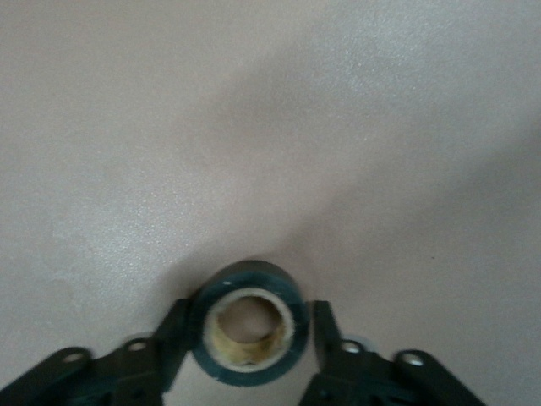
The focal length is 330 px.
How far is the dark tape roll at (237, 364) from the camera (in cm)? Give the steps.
Actual size ≈ 5.3 cm
Edges: (242, 261), (256, 384)
Size in pixels = √((256 − 242)² + (384 − 261)²) = 124 px
Distance = focal length × actual size / size in pixels = 330 × 5.3 / 124 = 14.1 cm
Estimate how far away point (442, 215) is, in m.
0.153
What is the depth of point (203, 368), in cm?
13.9
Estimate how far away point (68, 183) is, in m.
0.146
